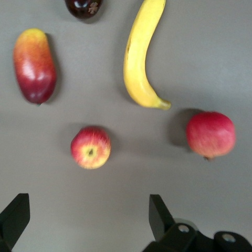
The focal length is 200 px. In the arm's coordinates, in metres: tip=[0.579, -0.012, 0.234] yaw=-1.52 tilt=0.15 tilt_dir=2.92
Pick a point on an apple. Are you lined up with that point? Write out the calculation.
Apple: at (90, 147)
Going straight down, the gripper lands at: (100, 139)
Error right in the picture ≈ -0.017 m
Error up in the picture ≈ -0.013 m
Picture right, in the arm's axes = (cos(yaw), sin(yaw)) = (cos(-1.52), sin(-1.52)) = (0.051, -0.999)
Picture up, in the arm's axes = (-sin(yaw), cos(yaw)) = (0.999, 0.051)
Move = error right × picture right + error up × picture up = -0.017 × (0.051, -0.999) + (-0.013) × (0.999, 0.051) = (-0.014, 0.016) m
Target = tip + move = (0.579, -0.012) + (-0.014, 0.016) = (0.565, 0.004) m
Distance to move = √((-0.014)² + 0.016²) = 0.021 m
Lined up (within 0.02 m)? 0.021 ≥ 0.02, so no
